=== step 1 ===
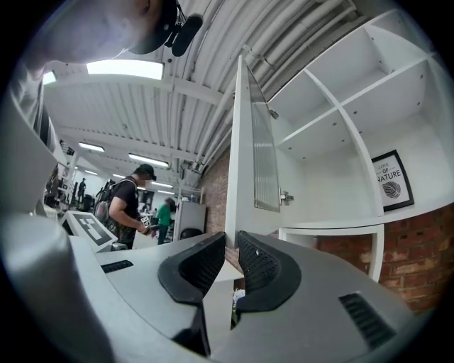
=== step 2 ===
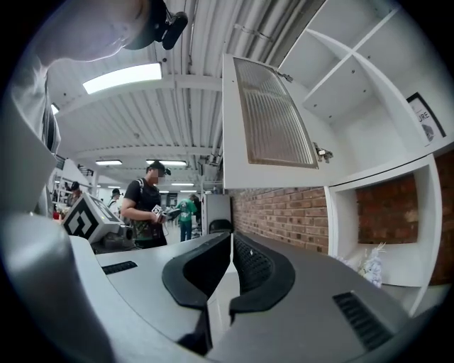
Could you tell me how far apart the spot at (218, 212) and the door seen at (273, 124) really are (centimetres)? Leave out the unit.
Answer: 202.2
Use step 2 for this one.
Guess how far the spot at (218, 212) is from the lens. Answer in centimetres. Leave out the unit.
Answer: 207.1
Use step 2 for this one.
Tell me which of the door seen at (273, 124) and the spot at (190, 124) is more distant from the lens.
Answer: spot at (190, 124)
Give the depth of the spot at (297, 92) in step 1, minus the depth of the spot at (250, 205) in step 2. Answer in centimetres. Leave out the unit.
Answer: -102.0
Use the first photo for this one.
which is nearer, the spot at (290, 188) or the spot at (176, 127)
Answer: spot at (290, 188)
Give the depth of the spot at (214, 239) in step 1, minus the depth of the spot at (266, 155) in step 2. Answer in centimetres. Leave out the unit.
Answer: -12.3
